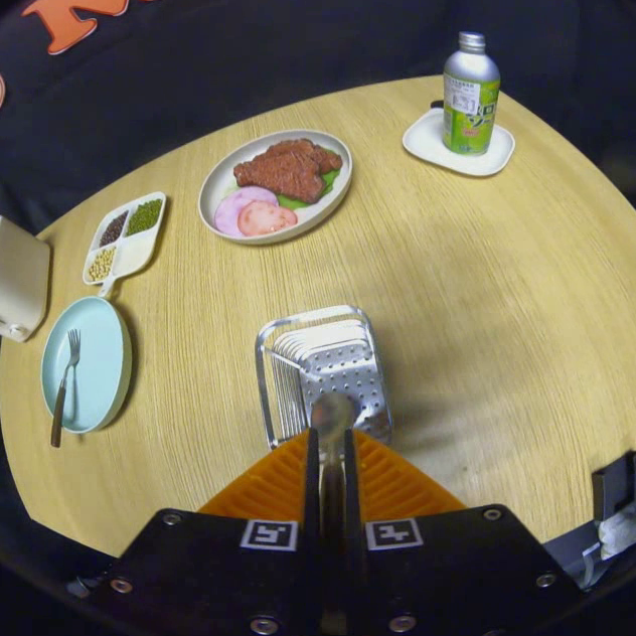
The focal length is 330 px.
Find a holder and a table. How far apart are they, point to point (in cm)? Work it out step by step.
Holder: pixel (322, 369), depth ≈ 29.3 cm
Table: pixel (483, 310), depth ≈ 29.5 cm
Offset across the image ≈ 16.7 cm
Depth offset = 29.5 - 29.3 = 0.2 cm
Straight-line distance = √(offset across the image² + depth offset²) = √(16.7² + 0.2²) = 16.7 cm
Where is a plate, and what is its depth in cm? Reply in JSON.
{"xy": [101, 369], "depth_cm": 36.0}
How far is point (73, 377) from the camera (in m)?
0.36
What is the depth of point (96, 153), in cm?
56.1
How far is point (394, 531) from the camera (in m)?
0.06
